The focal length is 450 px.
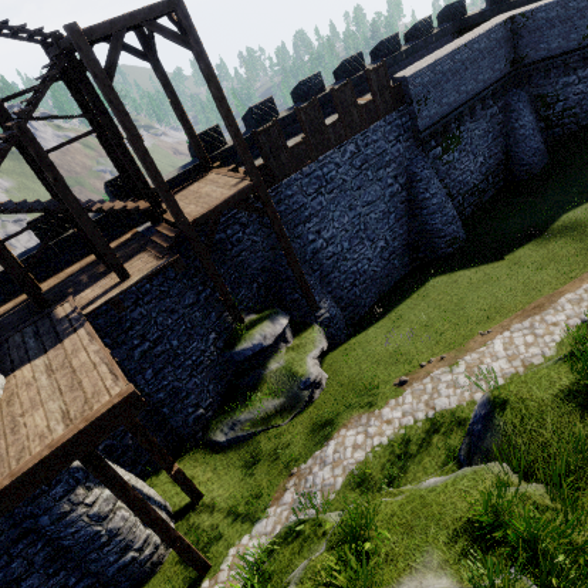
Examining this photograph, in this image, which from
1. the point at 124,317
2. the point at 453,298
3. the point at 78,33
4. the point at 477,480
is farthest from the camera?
the point at 453,298

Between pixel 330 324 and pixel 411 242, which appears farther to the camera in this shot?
pixel 411 242

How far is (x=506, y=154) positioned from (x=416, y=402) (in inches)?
729

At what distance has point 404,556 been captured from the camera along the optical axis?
6.13m

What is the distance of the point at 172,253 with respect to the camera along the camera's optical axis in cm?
1511

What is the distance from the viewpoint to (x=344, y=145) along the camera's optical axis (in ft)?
61.9

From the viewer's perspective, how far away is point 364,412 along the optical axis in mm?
14410

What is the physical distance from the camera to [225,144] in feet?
65.5

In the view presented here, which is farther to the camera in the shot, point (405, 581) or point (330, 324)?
point (330, 324)

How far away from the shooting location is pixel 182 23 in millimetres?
12994

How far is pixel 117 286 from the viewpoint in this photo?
14.7m

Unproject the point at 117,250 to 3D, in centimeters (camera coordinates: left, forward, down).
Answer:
(640, 1728, -164)

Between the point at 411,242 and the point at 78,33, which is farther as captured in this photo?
the point at 411,242

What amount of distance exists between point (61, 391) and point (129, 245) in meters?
7.55

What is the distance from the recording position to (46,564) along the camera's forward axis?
12.1 m

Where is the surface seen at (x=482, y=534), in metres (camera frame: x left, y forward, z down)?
(-2.49, 5.94, 3.14)

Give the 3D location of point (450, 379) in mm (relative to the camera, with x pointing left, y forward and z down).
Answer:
(-4920, 13910, 2651)

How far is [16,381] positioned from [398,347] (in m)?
12.1

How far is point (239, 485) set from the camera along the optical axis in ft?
49.2

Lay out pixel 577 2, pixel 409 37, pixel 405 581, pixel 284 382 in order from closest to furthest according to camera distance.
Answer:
pixel 405 581 → pixel 284 382 → pixel 577 2 → pixel 409 37

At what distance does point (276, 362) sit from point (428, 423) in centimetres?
626

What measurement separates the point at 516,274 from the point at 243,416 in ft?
40.8

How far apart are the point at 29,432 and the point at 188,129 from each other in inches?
477
